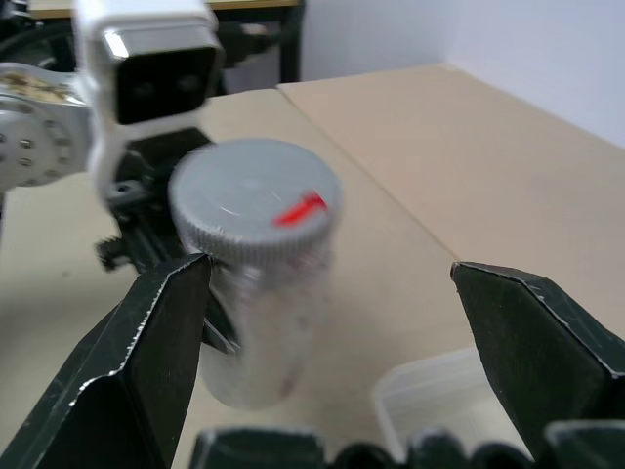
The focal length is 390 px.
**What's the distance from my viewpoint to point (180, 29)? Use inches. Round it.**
5 inches.

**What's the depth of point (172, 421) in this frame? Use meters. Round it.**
0.07 meters.

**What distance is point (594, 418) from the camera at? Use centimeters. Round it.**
6 centimeters.

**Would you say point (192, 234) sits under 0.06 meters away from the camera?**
No.

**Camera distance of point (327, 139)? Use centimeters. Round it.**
55 centimeters.

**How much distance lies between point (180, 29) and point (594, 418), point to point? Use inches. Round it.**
6 inches.

